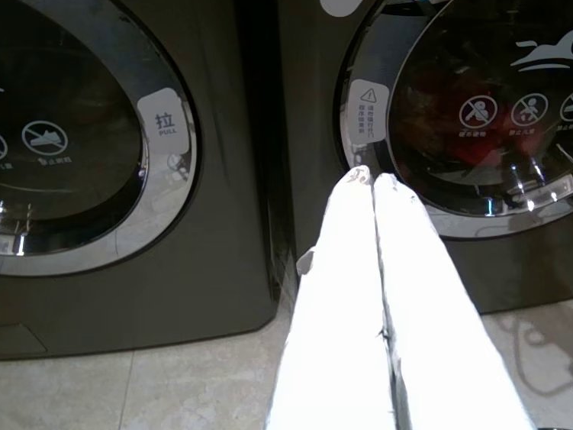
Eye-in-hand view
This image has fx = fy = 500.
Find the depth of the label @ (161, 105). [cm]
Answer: 64.2 cm
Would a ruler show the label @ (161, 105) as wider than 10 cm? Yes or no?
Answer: no
